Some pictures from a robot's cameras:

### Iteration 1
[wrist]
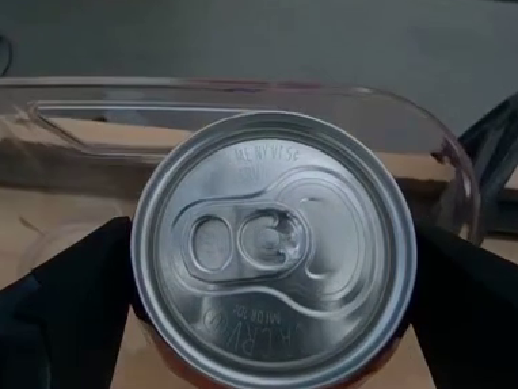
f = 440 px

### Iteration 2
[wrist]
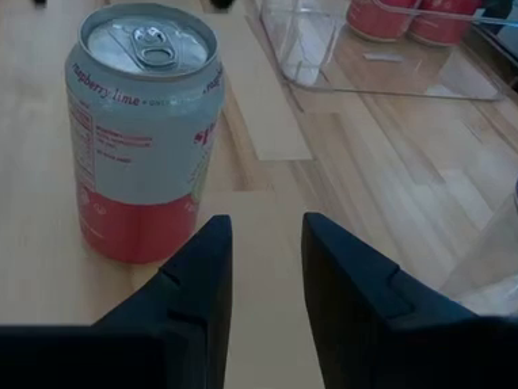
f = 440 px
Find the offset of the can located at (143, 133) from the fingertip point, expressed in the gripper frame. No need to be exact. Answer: Left: 4 cm, then up: 1 cm, then forward: 7 cm
